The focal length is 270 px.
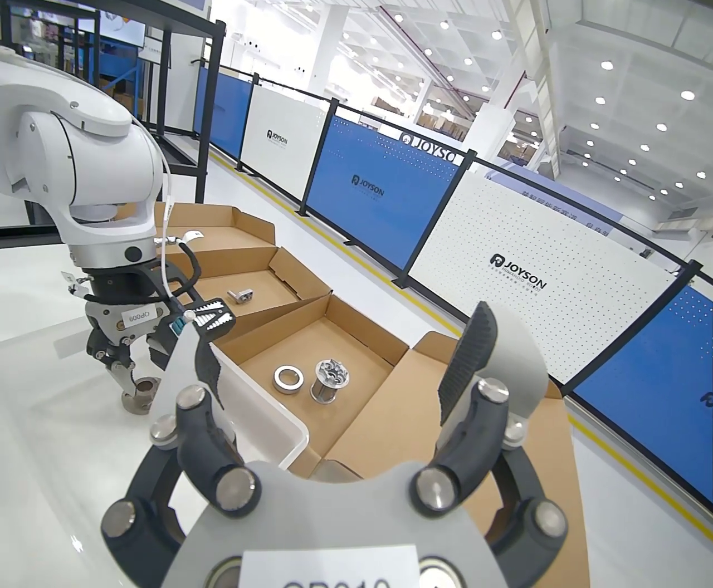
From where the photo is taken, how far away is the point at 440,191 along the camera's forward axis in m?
1.830

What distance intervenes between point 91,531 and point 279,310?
1.140 ft

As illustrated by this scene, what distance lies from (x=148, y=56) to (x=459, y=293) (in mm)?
3982

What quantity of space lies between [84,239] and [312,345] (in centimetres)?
36.1

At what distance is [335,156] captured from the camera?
7.634 ft

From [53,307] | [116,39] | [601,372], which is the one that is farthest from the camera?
[116,39]

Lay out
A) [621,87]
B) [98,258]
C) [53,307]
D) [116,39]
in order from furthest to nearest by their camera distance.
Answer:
[621,87] → [116,39] → [53,307] → [98,258]

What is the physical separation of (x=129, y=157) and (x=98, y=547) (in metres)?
0.355

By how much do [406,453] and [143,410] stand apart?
32.1cm

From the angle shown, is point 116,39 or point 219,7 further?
point 219,7

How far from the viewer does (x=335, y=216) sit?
2418 mm

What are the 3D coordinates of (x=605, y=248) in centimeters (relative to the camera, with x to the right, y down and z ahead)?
(133.5, -22.8, 132.3)

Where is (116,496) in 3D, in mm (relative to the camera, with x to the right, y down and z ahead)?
(-231, 203, 250)

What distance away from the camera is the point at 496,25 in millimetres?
3646

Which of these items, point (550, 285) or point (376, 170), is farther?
point (376, 170)

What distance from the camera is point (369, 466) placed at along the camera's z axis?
0.941 ft

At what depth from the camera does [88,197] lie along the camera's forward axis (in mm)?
225

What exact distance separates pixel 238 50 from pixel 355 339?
6.155m

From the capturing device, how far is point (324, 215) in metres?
2.499

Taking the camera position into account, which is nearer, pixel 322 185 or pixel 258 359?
pixel 258 359

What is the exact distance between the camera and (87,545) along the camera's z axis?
0.692 feet

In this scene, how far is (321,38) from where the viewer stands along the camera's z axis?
4088 millimetres

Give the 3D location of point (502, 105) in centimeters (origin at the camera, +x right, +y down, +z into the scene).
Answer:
(260.2, -318.3, 434.7)
